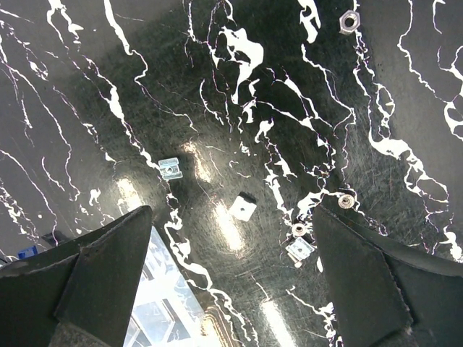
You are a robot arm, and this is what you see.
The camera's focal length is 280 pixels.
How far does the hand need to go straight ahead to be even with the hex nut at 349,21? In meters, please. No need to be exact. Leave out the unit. 0.13
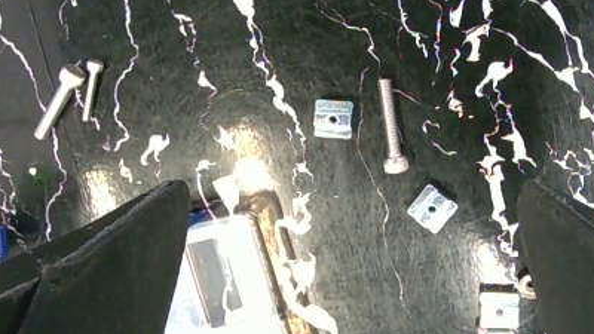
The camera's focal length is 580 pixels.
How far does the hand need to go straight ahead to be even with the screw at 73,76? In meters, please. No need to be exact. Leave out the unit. 0.14
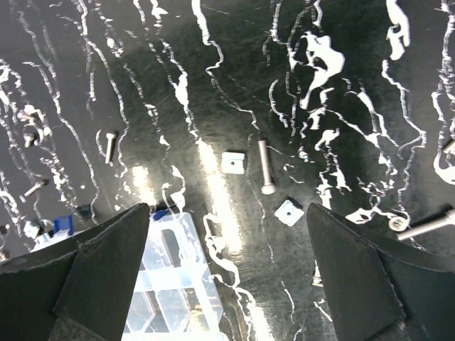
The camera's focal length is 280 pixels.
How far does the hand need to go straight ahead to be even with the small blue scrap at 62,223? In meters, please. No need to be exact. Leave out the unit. 0.08
